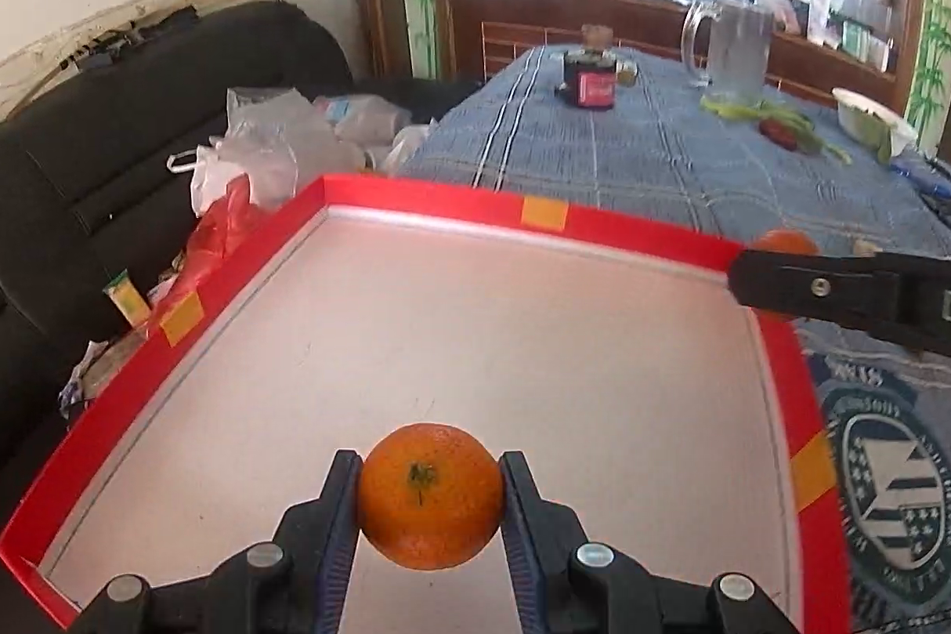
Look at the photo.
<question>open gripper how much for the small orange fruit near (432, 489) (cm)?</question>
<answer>Approx. 3.1cm.</answer>
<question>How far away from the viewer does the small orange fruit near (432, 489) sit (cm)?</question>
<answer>Approx. 9.5cm.</answer>
